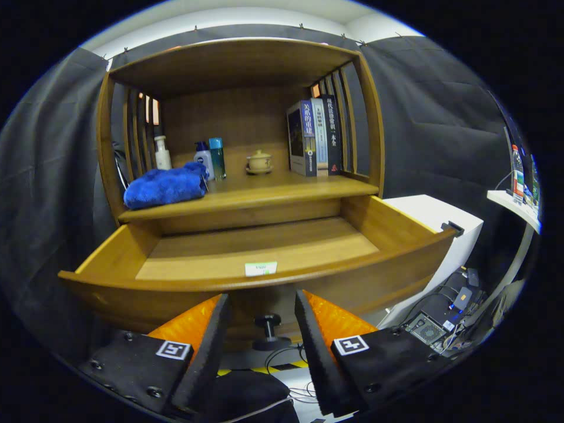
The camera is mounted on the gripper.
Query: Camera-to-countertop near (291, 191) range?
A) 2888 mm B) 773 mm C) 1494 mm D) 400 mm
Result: D
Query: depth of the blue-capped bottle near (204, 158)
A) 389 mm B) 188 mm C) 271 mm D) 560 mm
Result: D
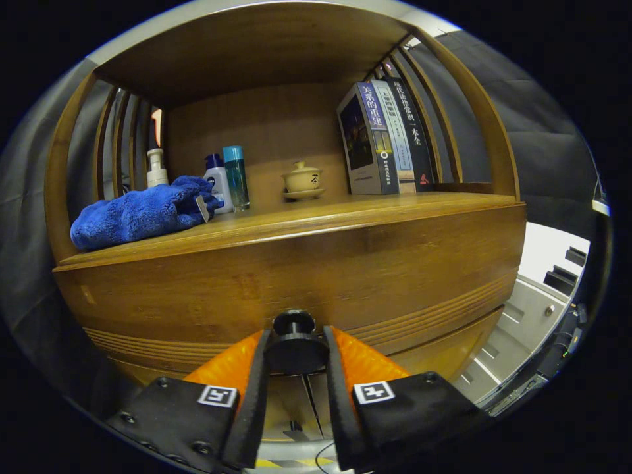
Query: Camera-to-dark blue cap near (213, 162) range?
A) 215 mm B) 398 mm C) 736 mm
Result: B
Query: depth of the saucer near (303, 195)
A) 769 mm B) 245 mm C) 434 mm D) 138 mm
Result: C
